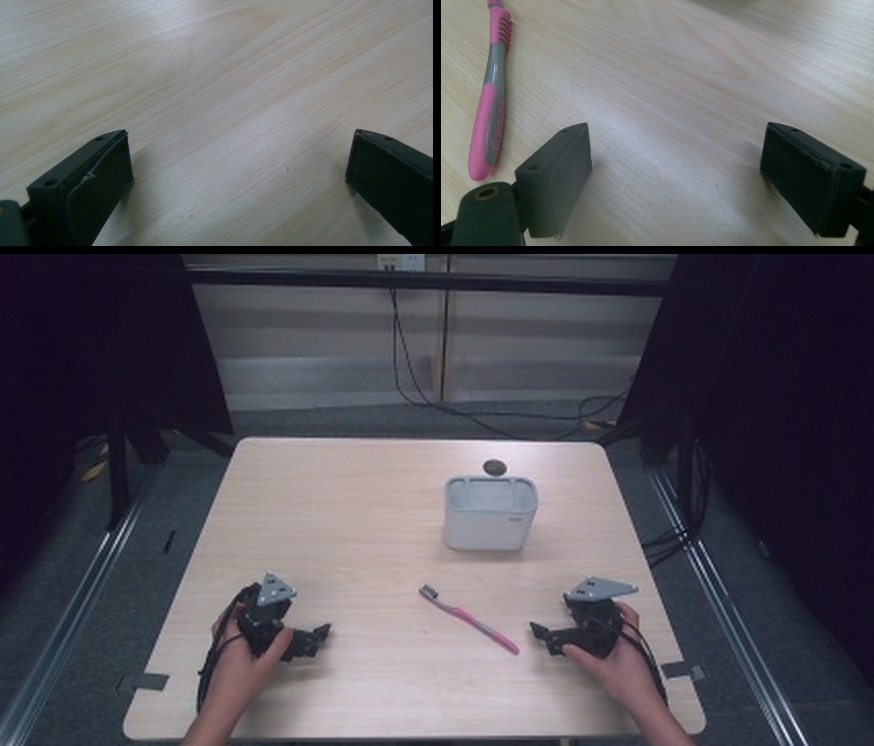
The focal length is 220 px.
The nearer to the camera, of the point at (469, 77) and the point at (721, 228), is the point at (721, 228).
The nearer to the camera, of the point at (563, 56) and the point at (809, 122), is the point at (809, 122).
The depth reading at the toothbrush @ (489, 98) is 11.1cm.
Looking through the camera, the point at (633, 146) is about 11.1cm away.
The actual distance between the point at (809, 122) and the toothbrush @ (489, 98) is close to 16.5cm.
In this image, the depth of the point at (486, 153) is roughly 10.1cm.
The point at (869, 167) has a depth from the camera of 10.6cm.
